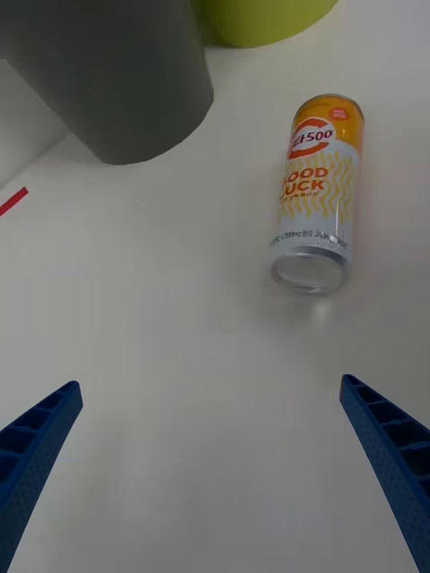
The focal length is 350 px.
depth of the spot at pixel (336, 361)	20.3 centimetres
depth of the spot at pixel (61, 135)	44.8 centimetres
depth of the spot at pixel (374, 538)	16.0 centimetres
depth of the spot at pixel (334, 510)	16.9 centimetres
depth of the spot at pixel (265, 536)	17.4 centimetres
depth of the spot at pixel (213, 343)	23.6 centimetres
